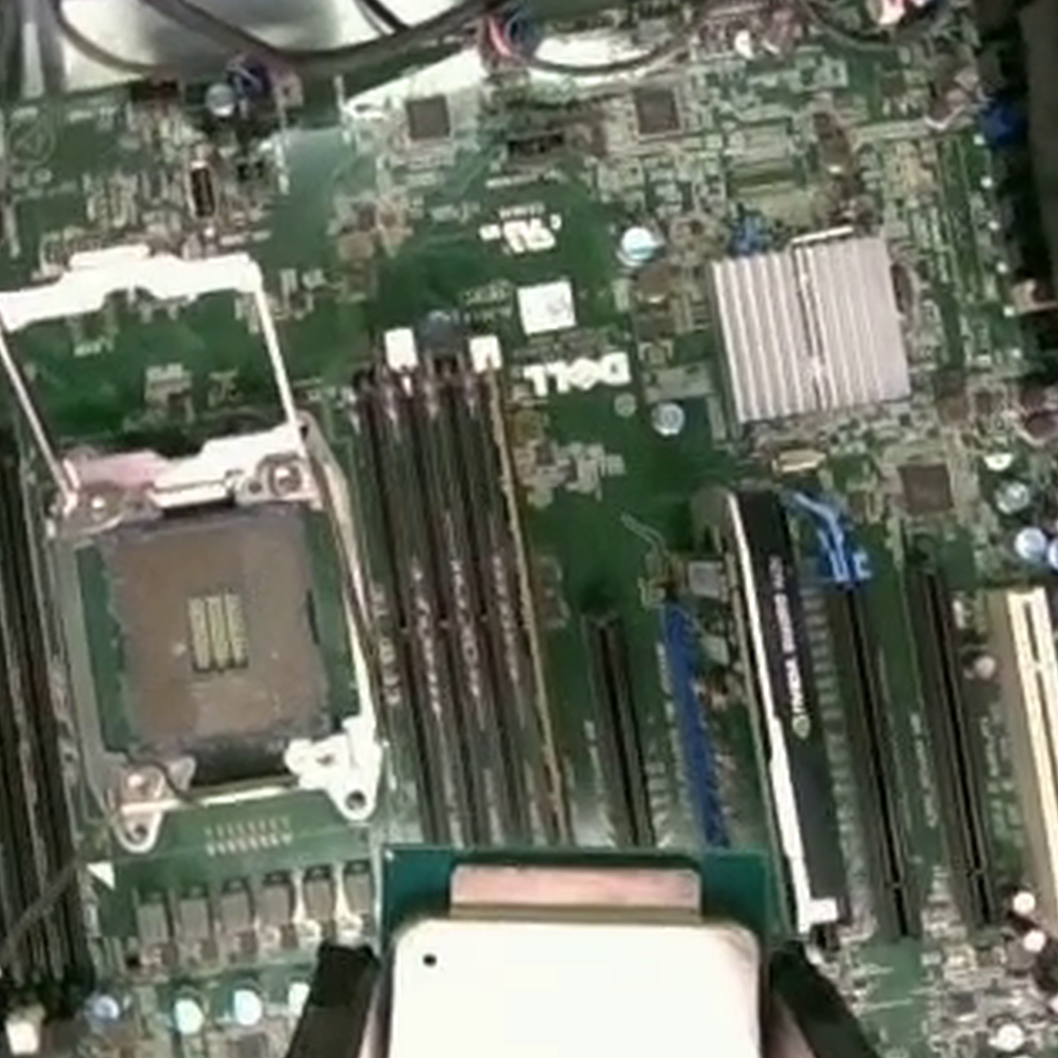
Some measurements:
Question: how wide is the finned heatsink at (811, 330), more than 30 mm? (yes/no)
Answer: Yes.

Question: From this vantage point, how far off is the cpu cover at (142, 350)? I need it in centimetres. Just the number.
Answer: 34.0

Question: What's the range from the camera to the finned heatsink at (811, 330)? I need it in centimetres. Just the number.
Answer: 32.9

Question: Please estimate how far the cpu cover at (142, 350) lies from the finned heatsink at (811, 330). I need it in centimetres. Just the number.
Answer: 16.8

